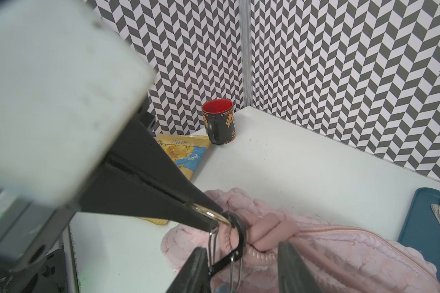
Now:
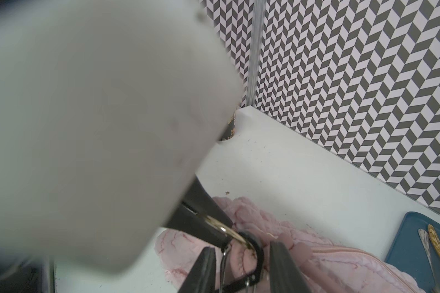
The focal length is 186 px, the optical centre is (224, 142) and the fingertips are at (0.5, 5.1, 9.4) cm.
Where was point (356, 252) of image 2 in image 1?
[353, 229]
